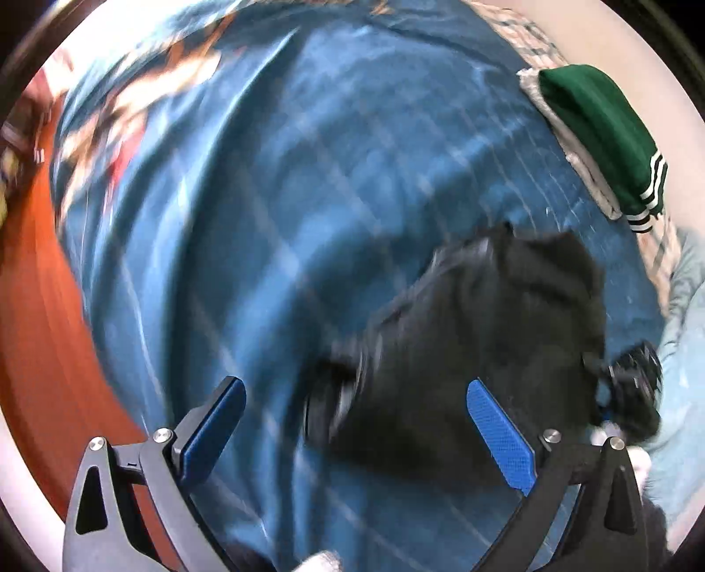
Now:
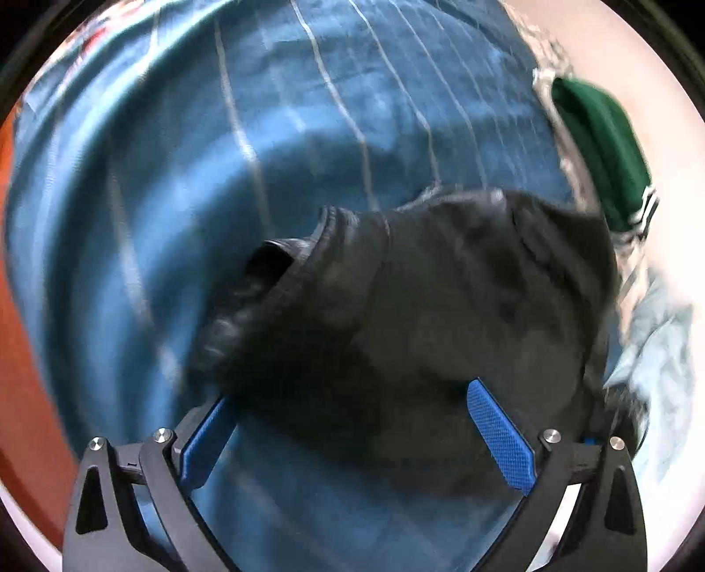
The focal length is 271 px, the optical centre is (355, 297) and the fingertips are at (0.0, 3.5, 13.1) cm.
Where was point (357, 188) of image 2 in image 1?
[381, 273]
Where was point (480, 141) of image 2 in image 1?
[481, 179]
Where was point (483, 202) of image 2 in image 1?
[473, 260]
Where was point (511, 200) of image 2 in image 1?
[496, 248]
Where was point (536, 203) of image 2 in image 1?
[517, 242]
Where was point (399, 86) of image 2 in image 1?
[397, 160]
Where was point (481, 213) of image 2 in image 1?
[474, 270]
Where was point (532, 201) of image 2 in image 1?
[514, 241]
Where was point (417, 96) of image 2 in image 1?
[416, 160]
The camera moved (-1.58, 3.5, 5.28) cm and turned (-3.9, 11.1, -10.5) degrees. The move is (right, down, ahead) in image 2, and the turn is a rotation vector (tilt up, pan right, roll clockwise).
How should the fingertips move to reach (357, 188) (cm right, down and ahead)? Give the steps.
In image 1: (381, 273)
Lens distortion: too large to triangulate
Depth ≈ 15.8 cm
Right of the camera ≈ 0.1 cm
Down from the camera ≈ -6.8 cm
From the fingertips = (right, down, depth) - fingertips = (0.1, -6.8, 15.8) - (0.0, 3.5, 13.1) = (0.1, -10.3, 2.7) cm
Would the fingertips close on that exact spot? no
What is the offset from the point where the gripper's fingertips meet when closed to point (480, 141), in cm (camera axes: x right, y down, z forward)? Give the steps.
In image 1: (481, 179)
Lens distortion: too large to triangulate
Depth ≈ 22.0 cm
Right of the camera ≈ 12.6 cm
Down from the camera ≈ -15.9 cm
From the fingertips = (right, down, depth) - fingertips = (12.6, -15.9, 22.0) - (0.0, 3.5, 13.1) = (12.6, -19.4, 8.9) cm
Would the fingertips close on that exact spot? no
